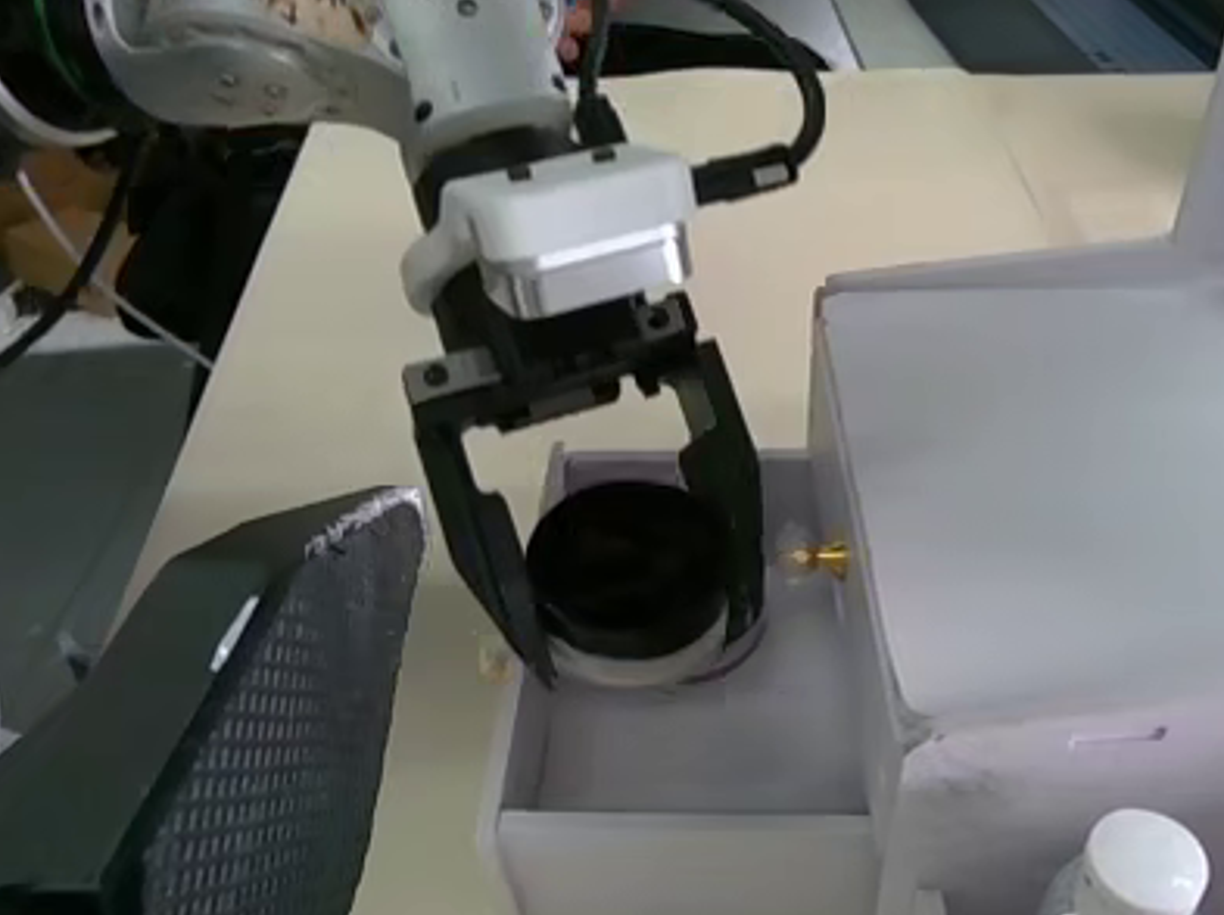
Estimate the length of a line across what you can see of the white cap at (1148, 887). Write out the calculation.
Physical span ≈ 2.2 cm
Opposite edges: (1086, 872), (1201, 900)
Span in the image = √((1201 - 1086)² + (900 - 872)²) = 118 px
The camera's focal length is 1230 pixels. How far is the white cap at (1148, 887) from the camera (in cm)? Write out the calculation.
Distance from the camera = focal length · physical span / span in the image = 1230 · 2.2 / 118 = 22.9 cm
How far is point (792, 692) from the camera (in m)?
0.40
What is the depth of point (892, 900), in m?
0.30
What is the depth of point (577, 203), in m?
0.26
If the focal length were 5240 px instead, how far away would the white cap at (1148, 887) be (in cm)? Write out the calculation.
Distance from the camera = focal length · physical span / span in the image = 5240 · 2.2 / 118 = 97.7 cm
